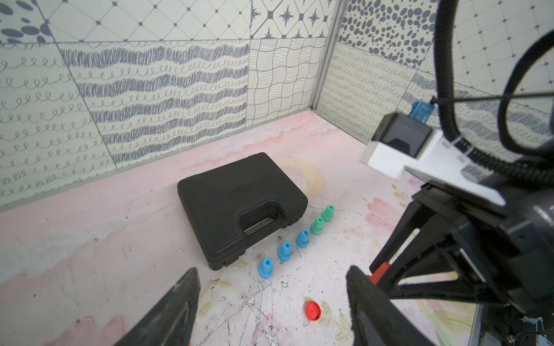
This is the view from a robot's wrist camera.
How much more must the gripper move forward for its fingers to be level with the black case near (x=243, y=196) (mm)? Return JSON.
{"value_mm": 276}
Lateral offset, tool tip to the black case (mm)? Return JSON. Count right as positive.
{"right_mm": -62}
